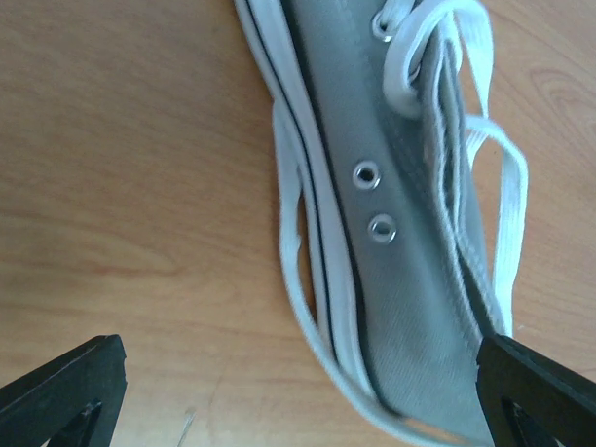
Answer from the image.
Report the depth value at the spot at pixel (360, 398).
13.3 cm
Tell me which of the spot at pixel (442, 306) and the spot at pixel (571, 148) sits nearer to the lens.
the spot at pixel (442, 306)
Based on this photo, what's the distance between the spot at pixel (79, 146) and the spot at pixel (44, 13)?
4.0 cm
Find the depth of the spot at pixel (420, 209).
11.6 cm
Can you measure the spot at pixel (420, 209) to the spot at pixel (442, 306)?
3.1 cm
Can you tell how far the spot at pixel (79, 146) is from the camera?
11.6 cm
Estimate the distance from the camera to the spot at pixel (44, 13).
11.2 cm
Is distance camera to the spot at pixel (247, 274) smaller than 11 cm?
nope
